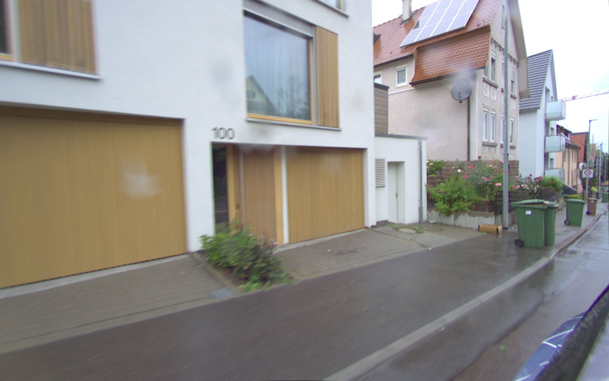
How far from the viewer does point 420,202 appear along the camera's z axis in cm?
1148

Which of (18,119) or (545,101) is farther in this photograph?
(545,101)

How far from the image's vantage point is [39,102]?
398cm

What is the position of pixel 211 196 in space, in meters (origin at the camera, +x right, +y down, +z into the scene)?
(-1.59, 0.16, 5.66)

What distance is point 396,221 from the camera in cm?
1013

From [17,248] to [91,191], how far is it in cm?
108

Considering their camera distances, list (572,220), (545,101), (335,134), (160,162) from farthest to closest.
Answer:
(545,101)
(572,220)
(335,134)
(160,162)

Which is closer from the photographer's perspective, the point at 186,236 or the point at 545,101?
the point at 186,236

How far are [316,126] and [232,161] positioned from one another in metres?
2.21

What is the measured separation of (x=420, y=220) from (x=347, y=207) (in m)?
4.10

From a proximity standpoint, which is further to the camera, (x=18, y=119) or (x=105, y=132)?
(x=105, y=132)

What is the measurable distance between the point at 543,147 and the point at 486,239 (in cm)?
2288

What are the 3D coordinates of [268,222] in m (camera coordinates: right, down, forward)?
(-0.72, 0.77, 7.14)

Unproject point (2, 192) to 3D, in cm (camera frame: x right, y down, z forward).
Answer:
(-382, 7, 404)

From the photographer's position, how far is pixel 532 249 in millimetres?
7553

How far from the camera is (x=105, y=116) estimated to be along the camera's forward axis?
4.70 m

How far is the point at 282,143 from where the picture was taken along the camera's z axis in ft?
22.3

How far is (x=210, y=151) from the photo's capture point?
5.64 m

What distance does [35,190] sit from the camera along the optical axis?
13.9 ft

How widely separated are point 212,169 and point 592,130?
8341 centimetres

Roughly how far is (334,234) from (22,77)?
6.85 meters

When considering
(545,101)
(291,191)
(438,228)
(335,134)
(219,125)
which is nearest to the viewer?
(219,125)

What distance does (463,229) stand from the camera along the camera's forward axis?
10402 mm
